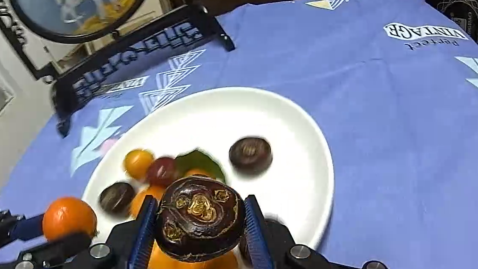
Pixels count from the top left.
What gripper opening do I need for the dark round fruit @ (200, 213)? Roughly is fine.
0.04 m
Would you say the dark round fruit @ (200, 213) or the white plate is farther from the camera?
the white plate
